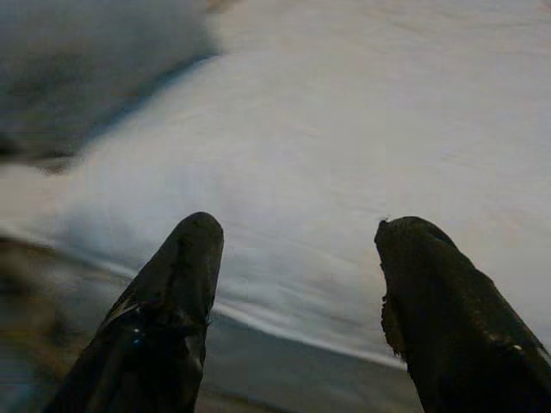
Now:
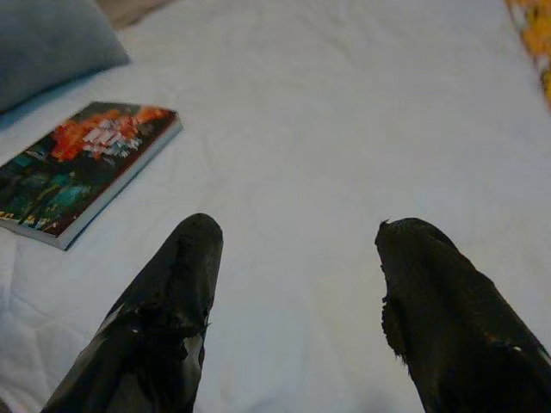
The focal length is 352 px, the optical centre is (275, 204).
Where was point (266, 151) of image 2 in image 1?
[406, 108]
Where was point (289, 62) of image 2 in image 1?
[385, 45]
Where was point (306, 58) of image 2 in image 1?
[397, 41]
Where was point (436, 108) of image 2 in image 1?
[538, 70]
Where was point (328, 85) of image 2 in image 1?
[430, 60]
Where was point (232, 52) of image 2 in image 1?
[327, 40]
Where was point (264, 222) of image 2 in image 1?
[436, 155]
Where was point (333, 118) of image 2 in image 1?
[450, 82]
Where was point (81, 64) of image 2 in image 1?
[202, 54]
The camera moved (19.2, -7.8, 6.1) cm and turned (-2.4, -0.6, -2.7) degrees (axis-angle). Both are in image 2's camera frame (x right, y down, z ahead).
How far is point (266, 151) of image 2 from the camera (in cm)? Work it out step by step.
In image 1: (406, 108)
Lens distortion: small
Corrected for the turn = (406, 108) rotated by (2.4, 0.6, 2.7) degrees = (417, 98)
Parallax in x = 417 − 266 = 151 px
Pixels from centre = 417 − 275 = 142 px
Depth = (focal length × move right − pixels from centre × move ahead) ÷ parallax = (352 × 19.2 − 142 × 6.1) ÷ 151 = (6758.4 − 866.2) ÷ 151 = 5892.2 ÷ 151 = 39.0 cm
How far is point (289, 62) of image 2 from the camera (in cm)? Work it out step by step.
In image 1: (385, 45)
Lens distortion: small
Corrected for the turn = (385, 45) rotated by (2.4, 0.6, 2.7) degrees = (399, 32)
Parallax in x = 399 − 289 = 110 px
Pixels from centre = 399 − 275 = 124 px
Depth = (focal length × move right − pixels from centre × move ahead) ÷ parallax = (352 × 19.2 − 124 × 6.1) ÷ 110 = (6758.4 − 756.4) ÷ 110 = 6002 ÷ 110 = 54.6 cm
